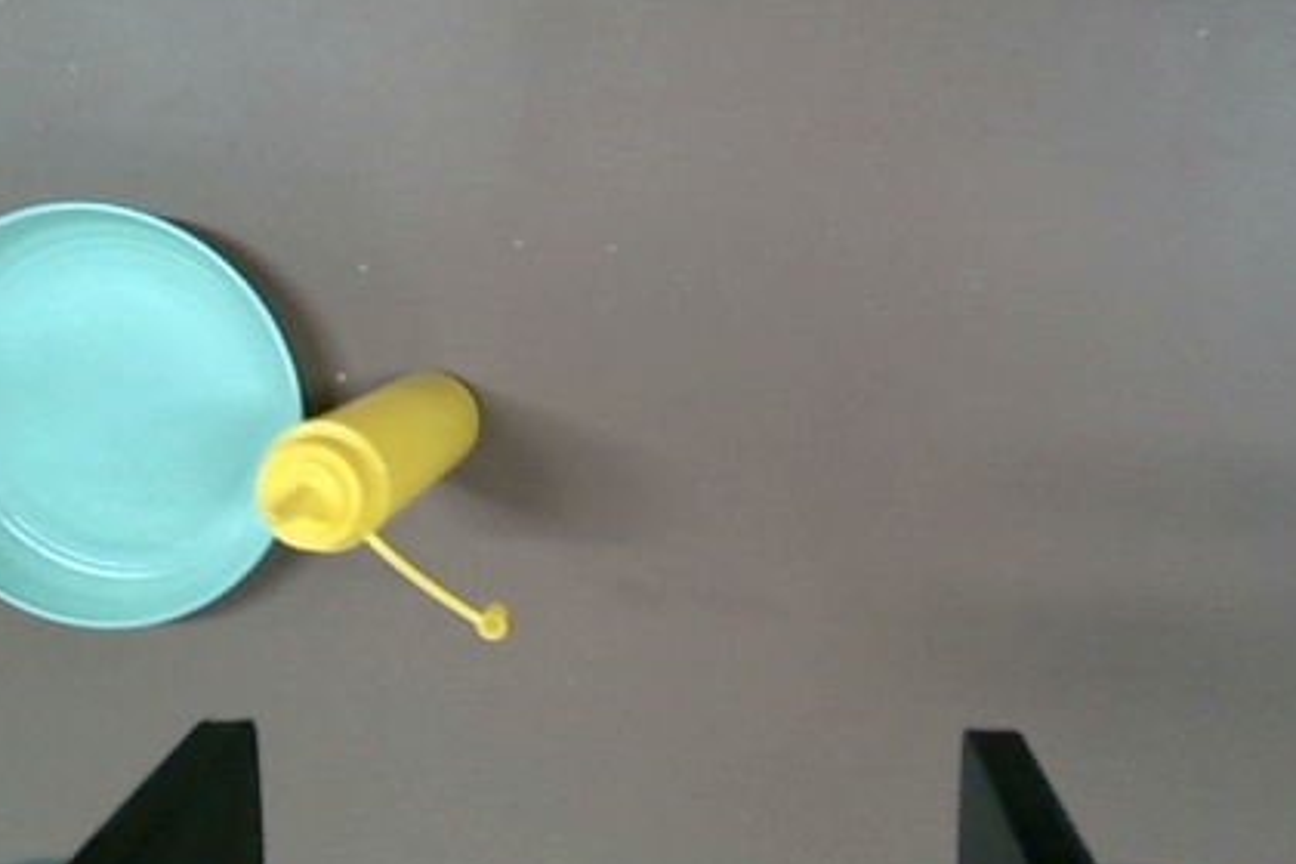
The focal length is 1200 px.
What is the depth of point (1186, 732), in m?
0.554
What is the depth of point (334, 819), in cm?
58.8
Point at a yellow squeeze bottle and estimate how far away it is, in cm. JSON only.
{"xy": [337, 476], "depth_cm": 41.1}
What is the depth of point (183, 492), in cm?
56.3
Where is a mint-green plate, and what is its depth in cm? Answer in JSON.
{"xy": [91, 390], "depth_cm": 56.0}
